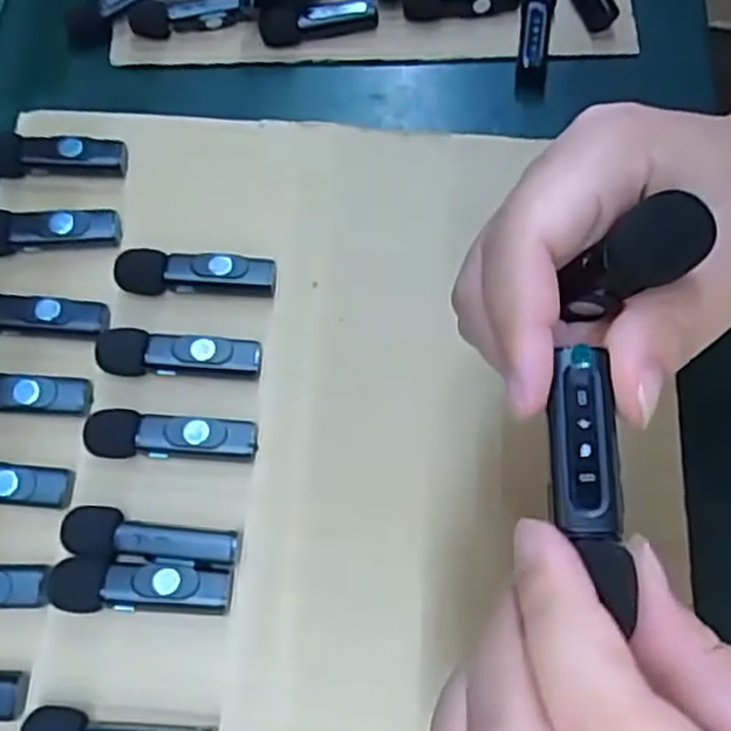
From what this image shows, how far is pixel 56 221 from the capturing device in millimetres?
334

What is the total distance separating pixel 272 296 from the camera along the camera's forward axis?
1.105 feet

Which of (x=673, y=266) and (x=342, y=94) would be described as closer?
(x=673, y=266)

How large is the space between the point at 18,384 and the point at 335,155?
0.550 feet

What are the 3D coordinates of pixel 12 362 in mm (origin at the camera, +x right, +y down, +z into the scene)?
(-149, -1, 331)

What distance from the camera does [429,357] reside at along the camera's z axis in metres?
0.334

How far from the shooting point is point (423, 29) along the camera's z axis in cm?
43.8

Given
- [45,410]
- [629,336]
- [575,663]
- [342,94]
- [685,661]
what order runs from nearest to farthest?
[575,663] → [685,661] → [629,336] → [45,410] → [342,94]

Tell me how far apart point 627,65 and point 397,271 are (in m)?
0.203

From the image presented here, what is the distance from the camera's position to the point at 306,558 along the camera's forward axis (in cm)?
30.6

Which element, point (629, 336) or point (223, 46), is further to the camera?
point (223, 46)

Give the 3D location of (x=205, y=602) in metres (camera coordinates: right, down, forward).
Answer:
(-0.058, 0.085, 0.287)

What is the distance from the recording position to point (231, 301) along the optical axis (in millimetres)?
337

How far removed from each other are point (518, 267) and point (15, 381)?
21.5 cm

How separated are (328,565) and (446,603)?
0.164 ft

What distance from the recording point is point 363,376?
1.088 feet

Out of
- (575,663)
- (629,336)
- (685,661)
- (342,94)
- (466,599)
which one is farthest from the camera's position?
(342,94)

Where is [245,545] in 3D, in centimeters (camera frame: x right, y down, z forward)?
(-4.6, 6.8, 30.4)

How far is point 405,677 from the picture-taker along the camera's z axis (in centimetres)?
29.3

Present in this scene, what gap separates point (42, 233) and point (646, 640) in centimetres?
27.9

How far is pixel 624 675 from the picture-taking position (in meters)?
0.144

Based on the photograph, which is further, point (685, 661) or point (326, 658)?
point (326, 658)

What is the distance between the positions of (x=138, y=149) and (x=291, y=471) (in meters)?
0.166
